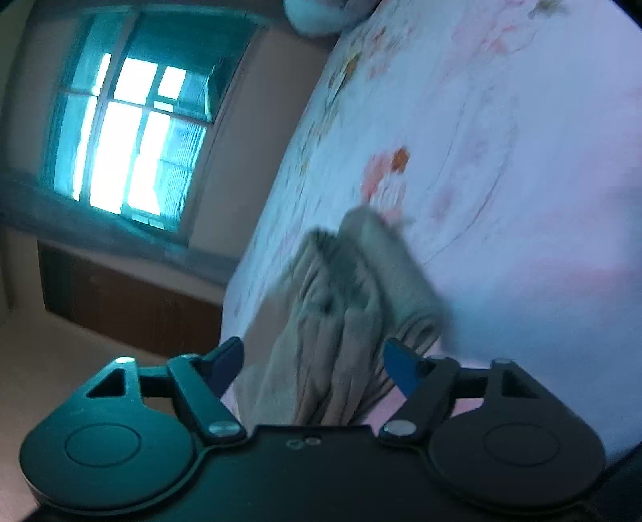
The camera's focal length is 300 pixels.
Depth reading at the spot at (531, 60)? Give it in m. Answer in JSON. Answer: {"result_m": 0.12}
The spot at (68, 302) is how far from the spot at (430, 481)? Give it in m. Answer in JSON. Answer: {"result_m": 3.08}
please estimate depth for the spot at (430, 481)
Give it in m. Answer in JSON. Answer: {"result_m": 0.04}
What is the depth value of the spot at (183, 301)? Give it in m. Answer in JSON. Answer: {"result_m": 2.18}
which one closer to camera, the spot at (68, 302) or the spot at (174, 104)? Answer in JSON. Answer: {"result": "spot at (174, 104)"}
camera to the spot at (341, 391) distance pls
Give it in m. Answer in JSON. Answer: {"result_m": 0.16}
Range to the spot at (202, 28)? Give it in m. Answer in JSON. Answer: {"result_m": 1.32}
